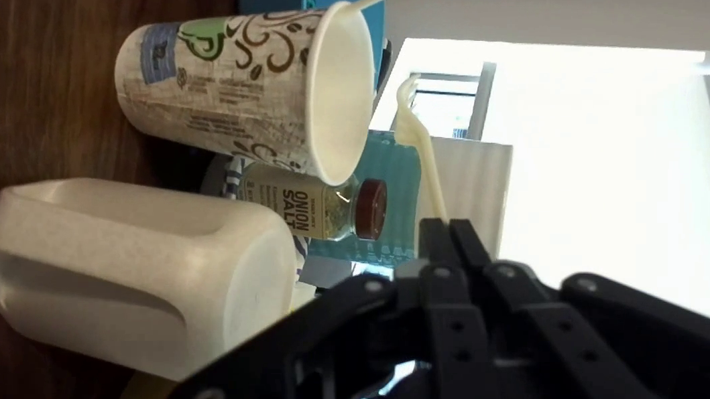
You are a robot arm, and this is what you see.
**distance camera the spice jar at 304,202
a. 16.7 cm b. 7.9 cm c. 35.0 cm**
c

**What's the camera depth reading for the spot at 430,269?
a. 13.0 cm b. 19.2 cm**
a

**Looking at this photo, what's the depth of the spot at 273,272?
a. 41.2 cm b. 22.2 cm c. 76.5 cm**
b

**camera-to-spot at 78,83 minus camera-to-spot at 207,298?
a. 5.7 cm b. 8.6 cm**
a

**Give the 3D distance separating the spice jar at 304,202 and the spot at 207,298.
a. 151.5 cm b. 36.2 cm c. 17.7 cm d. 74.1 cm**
c

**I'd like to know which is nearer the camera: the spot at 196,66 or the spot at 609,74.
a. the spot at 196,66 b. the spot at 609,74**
a

